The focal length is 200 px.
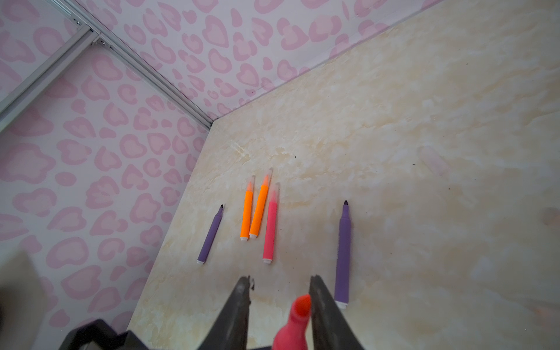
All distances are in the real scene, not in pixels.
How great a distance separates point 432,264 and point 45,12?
3.063ft

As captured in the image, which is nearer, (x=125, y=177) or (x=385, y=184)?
(x=385, y=184)

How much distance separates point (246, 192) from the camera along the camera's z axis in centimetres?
41.7

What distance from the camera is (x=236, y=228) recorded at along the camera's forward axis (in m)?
0.41

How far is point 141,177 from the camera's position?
623 mm

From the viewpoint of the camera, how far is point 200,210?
1.705 feet

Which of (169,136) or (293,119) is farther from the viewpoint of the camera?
(169,136)

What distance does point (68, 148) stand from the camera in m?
0.51

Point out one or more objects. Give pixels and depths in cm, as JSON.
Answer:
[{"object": "capped pink-red pen", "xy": [270, 230], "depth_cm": 33.3}, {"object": "outer purple pen", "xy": [210, 234], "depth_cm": 42.9}, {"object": "inner purple pen", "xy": [344, 251], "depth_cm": 24.7}]

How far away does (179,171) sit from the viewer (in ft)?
2.36

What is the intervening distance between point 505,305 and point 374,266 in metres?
0.10

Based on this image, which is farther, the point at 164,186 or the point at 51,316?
the point at 164,186

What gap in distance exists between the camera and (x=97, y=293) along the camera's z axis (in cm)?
51.3

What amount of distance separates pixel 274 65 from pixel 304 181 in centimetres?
37.4

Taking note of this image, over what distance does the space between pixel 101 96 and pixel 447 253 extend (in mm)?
832

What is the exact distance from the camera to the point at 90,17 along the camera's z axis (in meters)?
0.54

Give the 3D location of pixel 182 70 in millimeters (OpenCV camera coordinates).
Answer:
(-315, -324, 642)

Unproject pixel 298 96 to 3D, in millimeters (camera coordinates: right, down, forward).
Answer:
(50, -184, 486)
